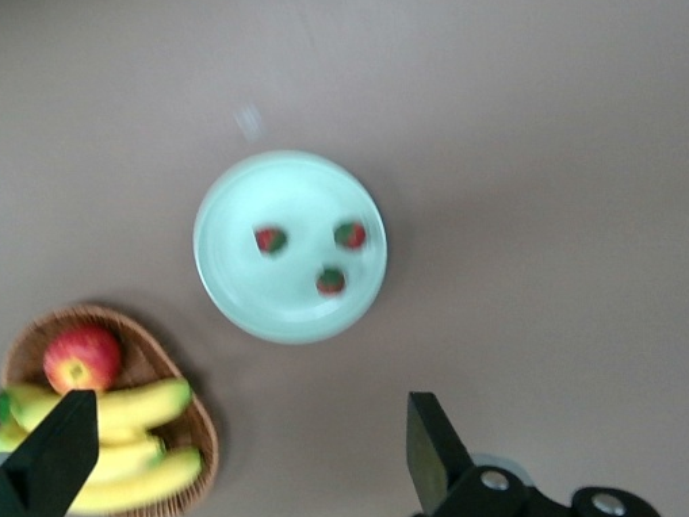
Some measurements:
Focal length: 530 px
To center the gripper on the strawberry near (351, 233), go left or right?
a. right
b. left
a

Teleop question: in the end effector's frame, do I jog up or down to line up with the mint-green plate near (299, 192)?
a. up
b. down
a

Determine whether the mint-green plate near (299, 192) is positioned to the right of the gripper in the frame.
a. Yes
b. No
a

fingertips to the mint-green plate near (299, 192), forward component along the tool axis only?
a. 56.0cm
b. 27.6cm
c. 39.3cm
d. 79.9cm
c

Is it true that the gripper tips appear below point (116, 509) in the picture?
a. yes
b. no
b

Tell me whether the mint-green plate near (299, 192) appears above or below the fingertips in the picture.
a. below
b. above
b

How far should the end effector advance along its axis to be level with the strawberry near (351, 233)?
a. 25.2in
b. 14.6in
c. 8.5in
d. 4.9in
b

